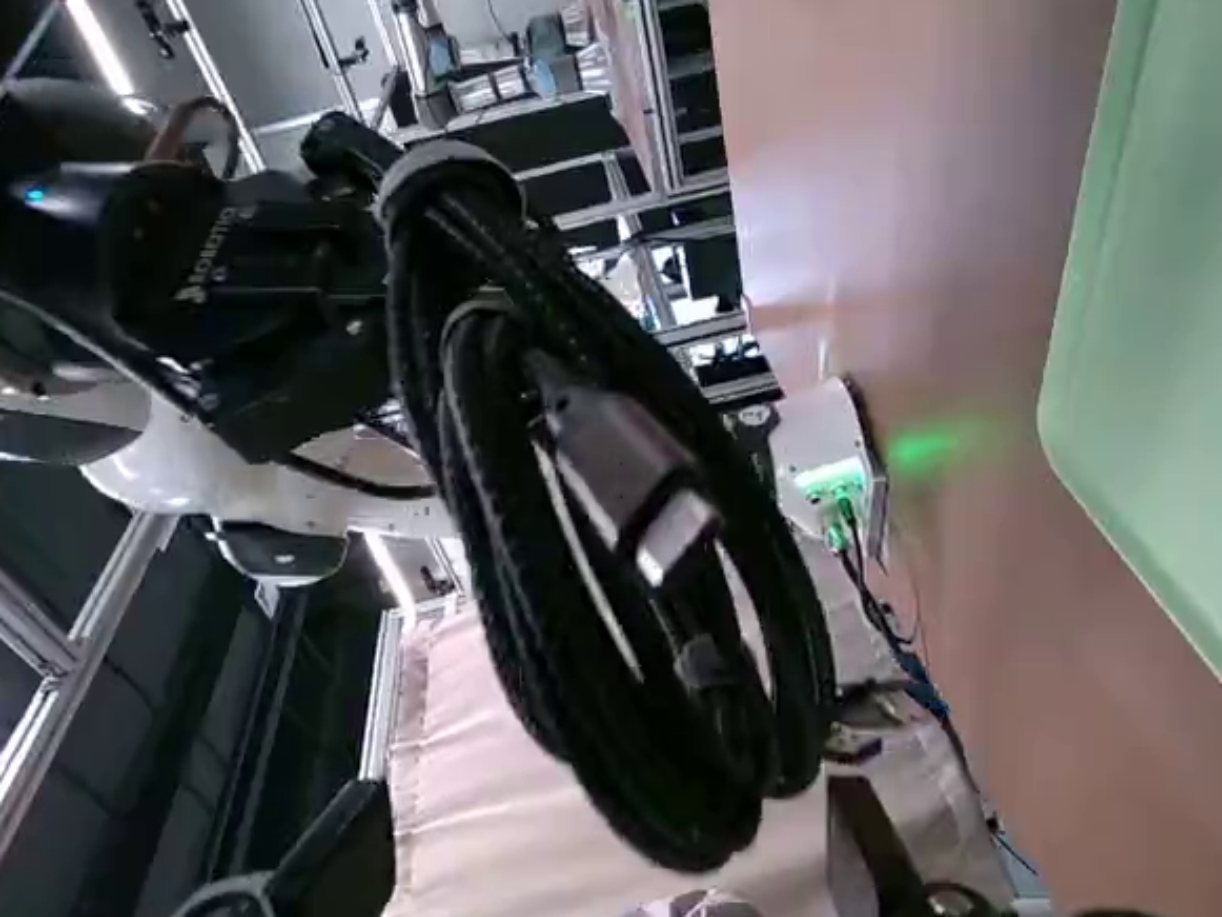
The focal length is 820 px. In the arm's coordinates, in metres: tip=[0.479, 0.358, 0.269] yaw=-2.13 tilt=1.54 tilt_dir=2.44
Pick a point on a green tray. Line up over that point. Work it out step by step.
Green tray: at (1187, 377)
Spot straight below the gripper: (815, 740)
Gap right in the picture ≈ -0.061 m (measured parallel to the ground, though from here the point appears right of the landing spot)
Gap up in the picture ≈ -0.214 m (measured parallel to the ground, though from here the point appears above the landing spot)
Picture right, in the arm's axes = (cos(yaw), sin(yaw)) = (cos(-2.13), sin(-2.13)) = (-0.531, -0.848)
Picture up, in the arm's axes = (-sin(yaw), cos(yaw)) = (0.848, -0.531)
Move = gap right * picture right + gap up * picture up = -0.061 * (-0.531, -0.848) + (-0.214) * (0.848, -0.531) = (-0.149, 0.165) m
Target = tip + move = (0.479, 0.358) + (-0.149, 0.165) = (0.330, 0.523) m
Length of the move = sqrt((-0.149)^2 + 0.165^2) = 0.222 m
Lined up already (within 0.02 m)? 0.222 >= 0.02, so no
